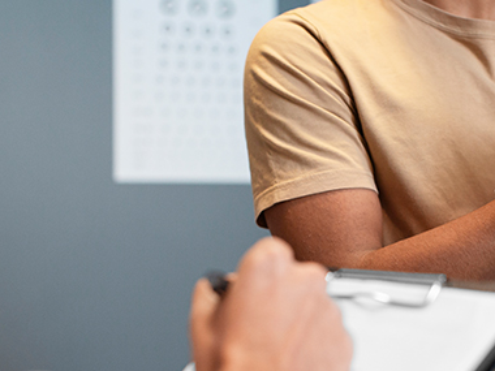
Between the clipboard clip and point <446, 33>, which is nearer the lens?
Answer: clipboard clip
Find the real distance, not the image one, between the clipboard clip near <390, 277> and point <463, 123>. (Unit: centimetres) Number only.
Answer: 41.2
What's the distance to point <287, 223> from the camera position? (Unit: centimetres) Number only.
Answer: 101.4
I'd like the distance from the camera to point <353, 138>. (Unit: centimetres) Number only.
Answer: 103.9
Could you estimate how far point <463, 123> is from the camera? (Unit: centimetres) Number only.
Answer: 105.9
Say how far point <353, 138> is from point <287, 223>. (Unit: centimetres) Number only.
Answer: 13.8
